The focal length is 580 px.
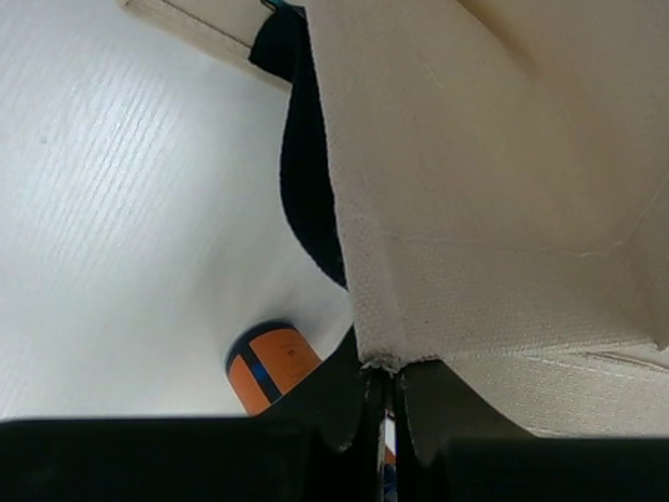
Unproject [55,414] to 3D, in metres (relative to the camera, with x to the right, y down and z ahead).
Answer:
(-0.153, 0.090, 0.329)

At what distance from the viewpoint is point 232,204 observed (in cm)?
31.1

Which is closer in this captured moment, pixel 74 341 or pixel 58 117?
pixel 58 117

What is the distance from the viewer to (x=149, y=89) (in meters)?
0.255

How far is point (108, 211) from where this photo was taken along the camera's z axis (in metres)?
0.278

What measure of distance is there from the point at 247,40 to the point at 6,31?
0.093m

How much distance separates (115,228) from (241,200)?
0.210ft

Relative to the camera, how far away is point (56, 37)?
227mm

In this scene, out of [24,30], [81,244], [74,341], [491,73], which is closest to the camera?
[491,73]

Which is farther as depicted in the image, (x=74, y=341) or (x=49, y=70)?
(x=74, y=341)

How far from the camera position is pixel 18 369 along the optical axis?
0.988 ft

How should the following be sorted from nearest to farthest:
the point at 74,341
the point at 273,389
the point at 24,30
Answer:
the point at 24,30 → the point at 74,341 → the point at 273,389

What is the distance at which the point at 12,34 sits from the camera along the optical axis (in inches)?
8.64

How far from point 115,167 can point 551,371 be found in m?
0.205

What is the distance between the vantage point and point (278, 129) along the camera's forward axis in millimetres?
299

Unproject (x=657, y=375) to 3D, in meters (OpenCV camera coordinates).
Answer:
(0.108, 0.042, 0.184)

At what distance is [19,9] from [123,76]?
4.3 cm

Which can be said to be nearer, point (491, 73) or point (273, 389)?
point (491, 73)

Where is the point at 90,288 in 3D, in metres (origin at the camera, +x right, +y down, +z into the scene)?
(-0.120, 0.019, 0.296)

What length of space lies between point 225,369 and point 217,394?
22mm

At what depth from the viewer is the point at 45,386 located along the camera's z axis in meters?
0.316

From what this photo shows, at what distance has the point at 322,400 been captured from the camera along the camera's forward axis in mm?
91

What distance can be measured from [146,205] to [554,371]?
0.204 metres
